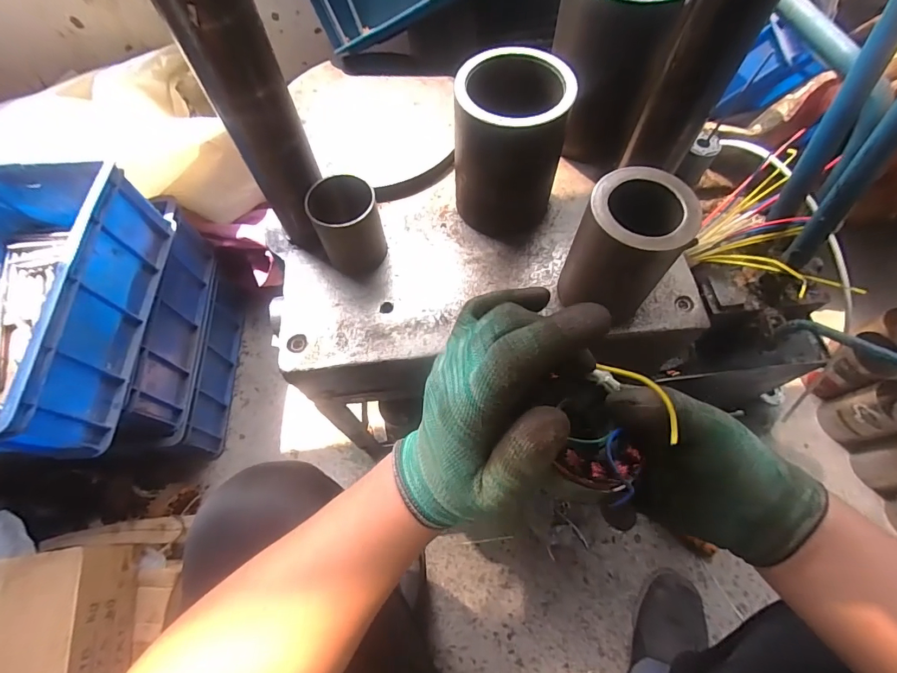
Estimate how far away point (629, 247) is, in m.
0.35
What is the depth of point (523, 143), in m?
0.39
